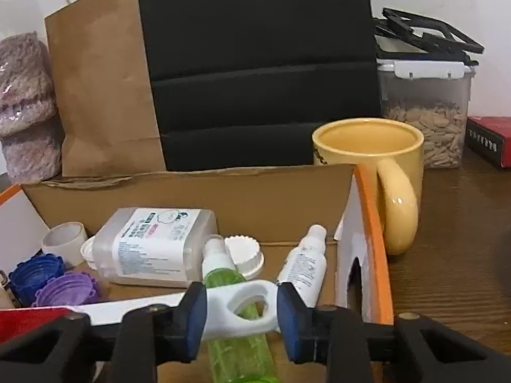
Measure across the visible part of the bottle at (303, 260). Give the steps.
Physical size ≈ 2.7 cm
Endpoints: (288, 253), (325, 271)
Size in the image = √((325 - 288)² + (271 - 253)²) = 41 px
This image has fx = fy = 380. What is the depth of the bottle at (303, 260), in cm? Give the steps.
Distance from the camera = focal length · physical size / size in the image = 380 · 2.7 / 41 = 25.0 cm
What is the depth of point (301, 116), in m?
0.40
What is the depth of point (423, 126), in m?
0.38
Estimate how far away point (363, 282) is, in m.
0.18
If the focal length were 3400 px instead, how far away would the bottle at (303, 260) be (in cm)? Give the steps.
Distance from the camera = focal length · physical size / size in the image = 3400 · 2.7 / 41 = 223.9 cm
